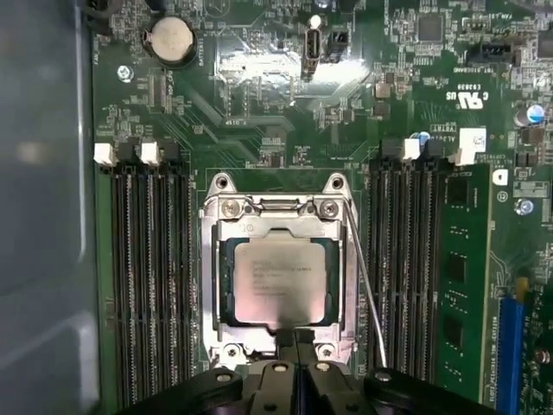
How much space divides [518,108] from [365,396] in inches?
6.00

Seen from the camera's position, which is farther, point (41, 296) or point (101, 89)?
point (101, 89)

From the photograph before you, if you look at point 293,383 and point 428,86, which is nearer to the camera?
point 293,383

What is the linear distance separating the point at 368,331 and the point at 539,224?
0.10m

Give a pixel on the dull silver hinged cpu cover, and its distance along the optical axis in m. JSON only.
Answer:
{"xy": [213, 277], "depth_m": 0.167}

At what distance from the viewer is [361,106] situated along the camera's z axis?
0.540ft

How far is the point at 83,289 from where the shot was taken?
0.16 m

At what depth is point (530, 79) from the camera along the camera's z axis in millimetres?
164

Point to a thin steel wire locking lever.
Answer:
(376,319)

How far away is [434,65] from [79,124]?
170mm

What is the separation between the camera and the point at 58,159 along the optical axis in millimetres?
143

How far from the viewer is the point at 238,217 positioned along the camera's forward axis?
161 mm

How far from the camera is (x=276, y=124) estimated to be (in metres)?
0.17

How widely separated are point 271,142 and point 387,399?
115mm

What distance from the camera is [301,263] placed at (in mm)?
161

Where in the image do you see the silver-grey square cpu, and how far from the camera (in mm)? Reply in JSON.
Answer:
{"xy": [282, 281], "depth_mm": 161}

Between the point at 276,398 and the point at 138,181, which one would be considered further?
the point at 138,181

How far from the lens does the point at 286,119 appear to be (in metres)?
0.17

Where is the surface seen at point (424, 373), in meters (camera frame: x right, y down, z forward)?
(0.075, 0.081, 0.169)

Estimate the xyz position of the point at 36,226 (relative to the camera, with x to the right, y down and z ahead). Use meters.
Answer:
(-0.091, 0.006, 0.129)
